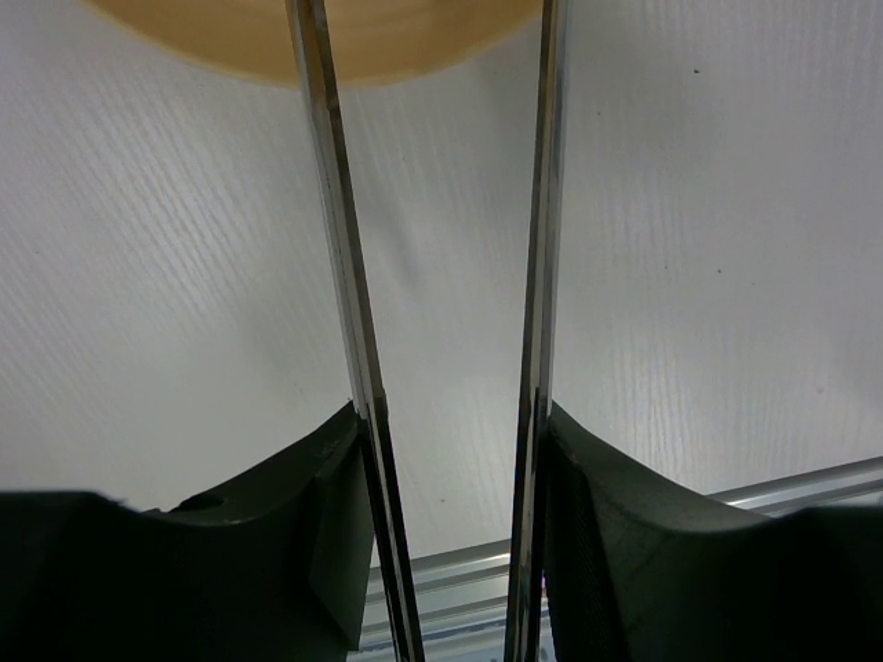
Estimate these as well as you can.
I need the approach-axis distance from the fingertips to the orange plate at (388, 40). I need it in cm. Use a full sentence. The approach depth from the fingertips to the orange plate at (388, 40) is about 8.0 cm.
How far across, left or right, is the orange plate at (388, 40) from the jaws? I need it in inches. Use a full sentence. The lateral move that lines the hand up with the orange plate at (388, 40) is 0.7 in left.
